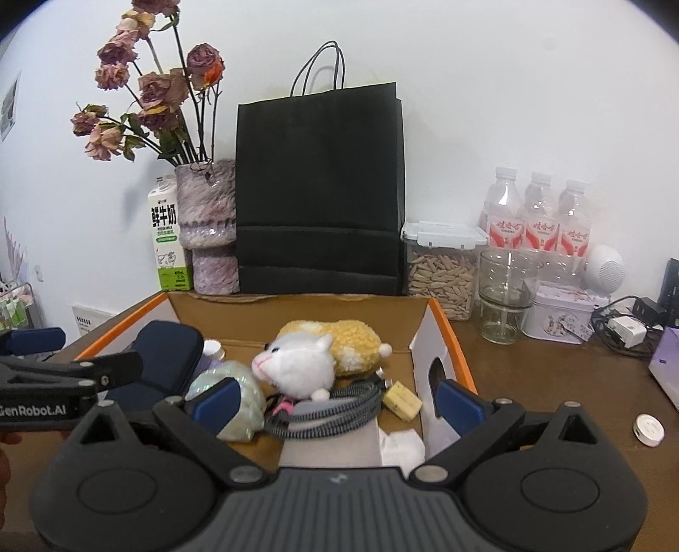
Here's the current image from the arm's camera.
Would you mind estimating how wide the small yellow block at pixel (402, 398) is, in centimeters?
2.3 centimeters

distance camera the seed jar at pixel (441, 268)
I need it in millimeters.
406 millimeters

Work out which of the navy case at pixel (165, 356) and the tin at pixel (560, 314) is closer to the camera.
the navy case

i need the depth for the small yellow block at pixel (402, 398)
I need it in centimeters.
25.6 centimeters

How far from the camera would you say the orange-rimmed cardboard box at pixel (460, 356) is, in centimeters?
22.1 centimeters

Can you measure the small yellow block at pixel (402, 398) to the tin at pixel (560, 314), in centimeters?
27.1 centimeters

